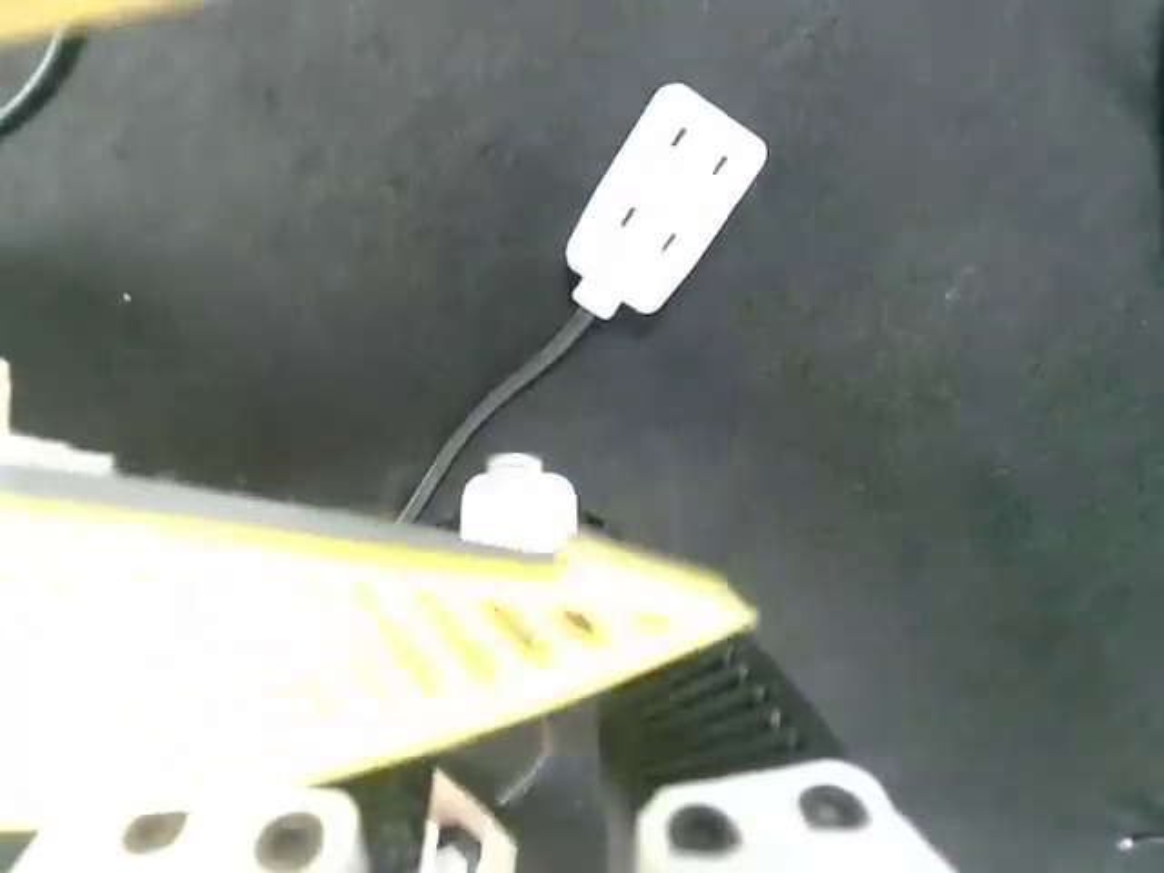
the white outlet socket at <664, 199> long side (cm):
6.1
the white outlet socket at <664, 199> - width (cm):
3.3
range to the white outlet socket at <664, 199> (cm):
21.9
